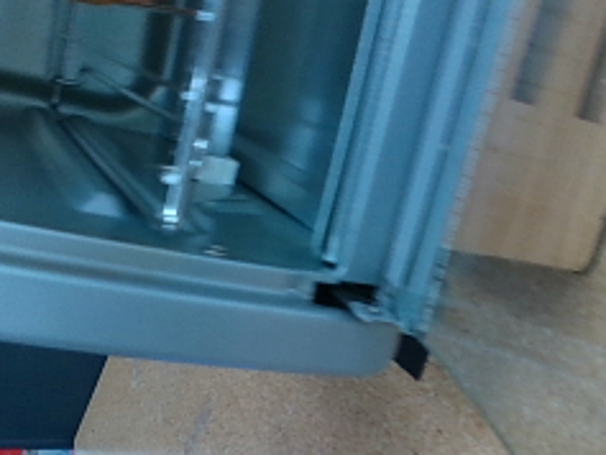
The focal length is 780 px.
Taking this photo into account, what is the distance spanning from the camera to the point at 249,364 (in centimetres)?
20.0

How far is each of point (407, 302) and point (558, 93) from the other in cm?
7.3

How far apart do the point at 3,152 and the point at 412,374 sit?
0.579ft

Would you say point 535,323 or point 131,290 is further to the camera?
point 535,323

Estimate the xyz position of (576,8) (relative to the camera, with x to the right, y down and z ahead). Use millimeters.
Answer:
(74, -59, 214)

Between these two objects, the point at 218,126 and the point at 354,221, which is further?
the point at 218,126

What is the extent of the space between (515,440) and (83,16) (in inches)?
10.53

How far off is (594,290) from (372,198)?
0.273 feet

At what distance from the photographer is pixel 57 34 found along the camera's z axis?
371 millimetres

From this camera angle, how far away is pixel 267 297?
0.658 feet

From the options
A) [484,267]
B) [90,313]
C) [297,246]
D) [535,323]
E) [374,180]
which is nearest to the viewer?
[90,313]

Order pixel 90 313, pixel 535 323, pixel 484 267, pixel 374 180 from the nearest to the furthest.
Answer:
pixel 90 313
pixel 374 180
pixel 535 323
pixel 484 267

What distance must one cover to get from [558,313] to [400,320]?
0.070 meters

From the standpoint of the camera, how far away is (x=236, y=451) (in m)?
0.458

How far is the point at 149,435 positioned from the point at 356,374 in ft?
1.401

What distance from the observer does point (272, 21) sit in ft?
0.957

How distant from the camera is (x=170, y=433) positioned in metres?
0.560

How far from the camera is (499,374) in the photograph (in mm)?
273

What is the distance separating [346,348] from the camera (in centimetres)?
20.9

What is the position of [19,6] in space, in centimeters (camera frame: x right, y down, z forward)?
(-13.0, -10.1, 36.3)

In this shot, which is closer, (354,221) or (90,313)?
(90,313)

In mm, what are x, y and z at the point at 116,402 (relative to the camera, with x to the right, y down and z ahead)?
(-164, 154, 690)

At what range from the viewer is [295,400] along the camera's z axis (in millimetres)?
403
